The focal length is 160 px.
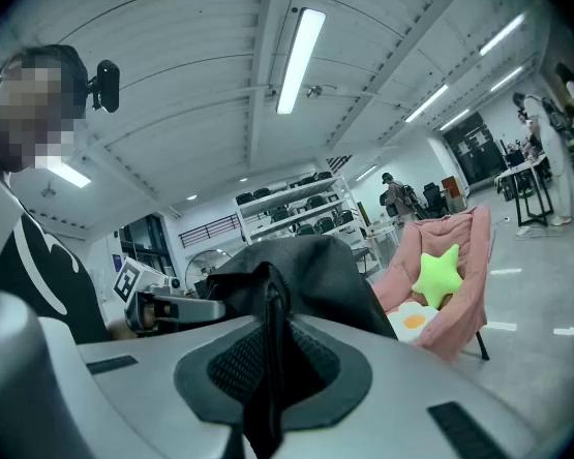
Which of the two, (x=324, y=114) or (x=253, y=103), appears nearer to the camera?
(x=253, y=103)

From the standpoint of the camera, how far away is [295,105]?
7.121ft

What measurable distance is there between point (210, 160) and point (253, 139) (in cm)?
91.8

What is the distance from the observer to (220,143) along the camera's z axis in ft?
7.510

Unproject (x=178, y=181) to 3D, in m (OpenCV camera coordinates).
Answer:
(-2.077, -0.960, 2.584)

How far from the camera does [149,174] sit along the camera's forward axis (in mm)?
2006

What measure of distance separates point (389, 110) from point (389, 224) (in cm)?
277.7

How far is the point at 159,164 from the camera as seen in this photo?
6.517 ft

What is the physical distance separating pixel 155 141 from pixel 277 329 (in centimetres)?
262.9

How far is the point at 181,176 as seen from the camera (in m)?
2.505

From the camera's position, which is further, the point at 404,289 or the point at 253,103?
the point at 253,103

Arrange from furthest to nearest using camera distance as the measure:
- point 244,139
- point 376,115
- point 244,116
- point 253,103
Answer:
point 376,115, point 244,139, point 244,116, point 253,103

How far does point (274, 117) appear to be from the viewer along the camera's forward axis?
2.253 m

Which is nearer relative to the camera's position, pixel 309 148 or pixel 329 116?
pixel 329 116

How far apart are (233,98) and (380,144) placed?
4.642m

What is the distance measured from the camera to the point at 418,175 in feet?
13.745

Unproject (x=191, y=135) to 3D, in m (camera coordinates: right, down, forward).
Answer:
(-1.343, -1.374, 1.860)

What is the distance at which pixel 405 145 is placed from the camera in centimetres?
421.0

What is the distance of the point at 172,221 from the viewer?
652.9 cm

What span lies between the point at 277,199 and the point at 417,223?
6.992 feet

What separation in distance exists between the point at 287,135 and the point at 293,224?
1752 mm

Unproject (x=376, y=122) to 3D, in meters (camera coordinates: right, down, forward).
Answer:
(2.314, -2.751, 3.333)

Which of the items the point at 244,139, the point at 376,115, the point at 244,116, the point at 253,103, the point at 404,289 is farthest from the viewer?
the point at 376,115
